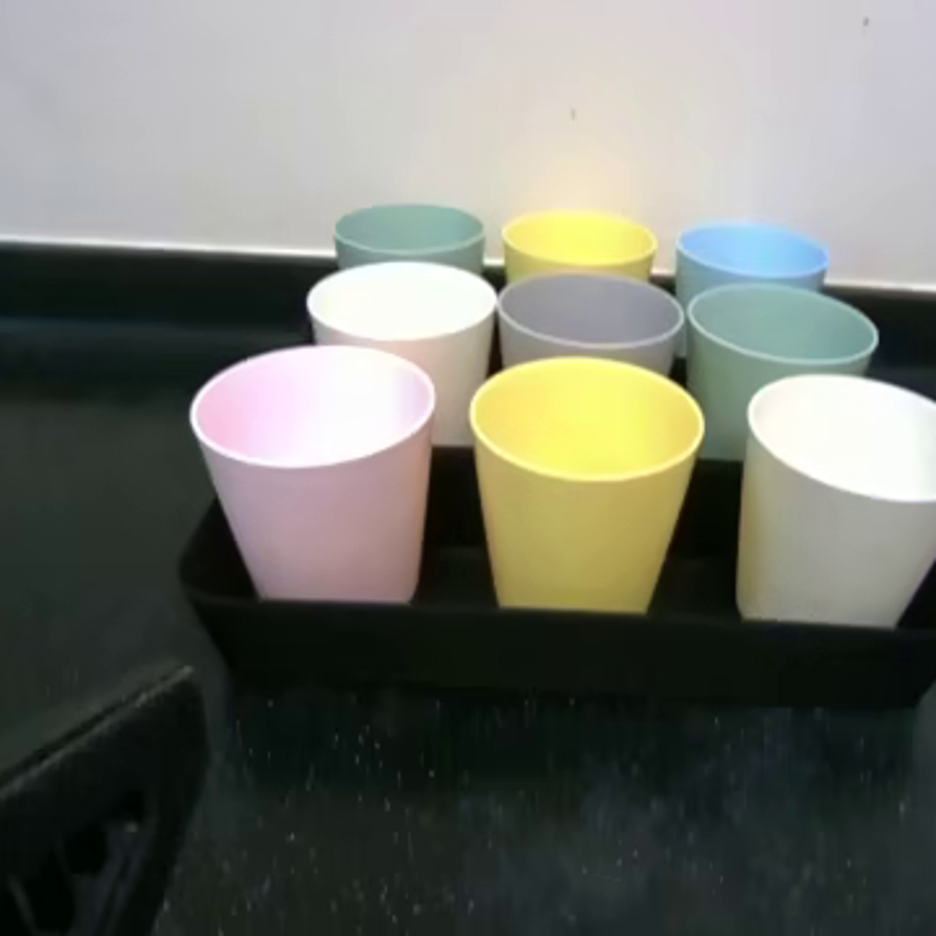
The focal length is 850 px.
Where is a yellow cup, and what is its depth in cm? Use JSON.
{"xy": [588, 427], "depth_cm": 30.9}
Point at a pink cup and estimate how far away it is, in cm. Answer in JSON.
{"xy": [310, 414], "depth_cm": 29.6}
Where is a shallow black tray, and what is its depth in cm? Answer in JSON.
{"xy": [679, 651], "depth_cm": 27.5}
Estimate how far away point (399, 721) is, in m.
0.278
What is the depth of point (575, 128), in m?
0.464
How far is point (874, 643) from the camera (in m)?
0.269
